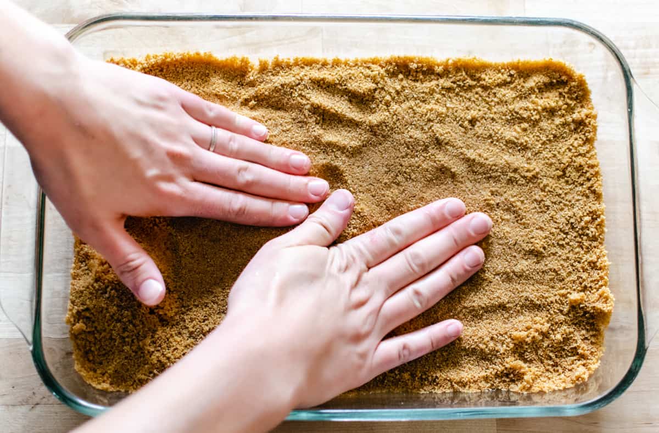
The camera sees the pressed crumb crust @ (391,175) at a depth of 47.1 cm.
Point (364,113) appears at a camera distance of 47.4 cm.
Judging by eye, point (166,44) is 48.5 cm from the camera.
Looking through the camera, point (392,318) is about 46.0 cm away.
In the real scene, the pressed crumb crust @ (391,175) and point (392,318) are separated by 8.0 cm, point to point.
